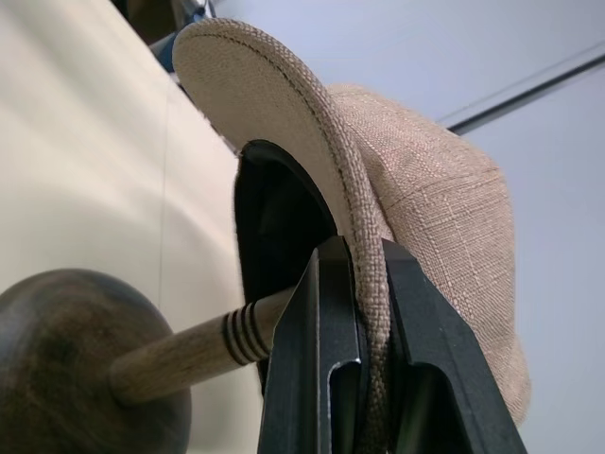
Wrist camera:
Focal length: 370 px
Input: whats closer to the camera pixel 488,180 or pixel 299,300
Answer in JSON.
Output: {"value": "pixel 299,300"}
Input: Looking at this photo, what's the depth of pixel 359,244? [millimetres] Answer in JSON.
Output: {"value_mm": 71}
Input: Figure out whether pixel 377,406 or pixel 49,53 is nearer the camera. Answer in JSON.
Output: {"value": "pixel 377,406"}
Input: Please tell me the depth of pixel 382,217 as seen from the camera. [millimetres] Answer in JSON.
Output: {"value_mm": 104}
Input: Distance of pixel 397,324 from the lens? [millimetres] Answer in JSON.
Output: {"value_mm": 61}
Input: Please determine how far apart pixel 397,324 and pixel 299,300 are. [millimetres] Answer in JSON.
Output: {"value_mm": 19}
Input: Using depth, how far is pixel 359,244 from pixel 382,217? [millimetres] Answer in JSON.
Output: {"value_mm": 36}
